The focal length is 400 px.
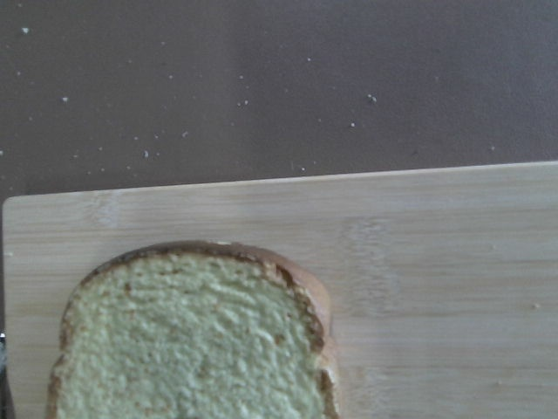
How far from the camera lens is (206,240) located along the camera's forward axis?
168 millimetres

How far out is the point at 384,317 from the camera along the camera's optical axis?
15.6cm

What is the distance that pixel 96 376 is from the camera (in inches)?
5.96

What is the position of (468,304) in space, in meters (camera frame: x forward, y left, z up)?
(0.151, -0.071, -0.036)

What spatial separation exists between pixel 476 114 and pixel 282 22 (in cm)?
9.3

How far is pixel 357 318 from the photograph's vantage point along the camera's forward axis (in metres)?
0.158

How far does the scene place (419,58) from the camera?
0.171 m

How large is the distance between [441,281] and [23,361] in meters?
0.182

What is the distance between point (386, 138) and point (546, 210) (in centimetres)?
6.5

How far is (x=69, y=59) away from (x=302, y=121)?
12.0 cm

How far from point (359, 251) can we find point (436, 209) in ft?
0.109

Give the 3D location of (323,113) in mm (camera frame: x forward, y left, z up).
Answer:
(177, -19, 42)

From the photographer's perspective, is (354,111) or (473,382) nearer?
(473,382)

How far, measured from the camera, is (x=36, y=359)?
0.177 meters

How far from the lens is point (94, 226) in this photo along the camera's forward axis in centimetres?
17.6

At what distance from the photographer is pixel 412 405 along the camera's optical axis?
15.4 cm

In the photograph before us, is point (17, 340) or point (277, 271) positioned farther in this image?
point (17, 340)

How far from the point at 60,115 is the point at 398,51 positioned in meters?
0.162

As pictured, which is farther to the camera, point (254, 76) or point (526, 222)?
point (254, 76)

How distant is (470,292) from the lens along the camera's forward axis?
0.151 metres

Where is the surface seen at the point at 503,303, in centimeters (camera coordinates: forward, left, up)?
(14.9, -8.3, -3.5)
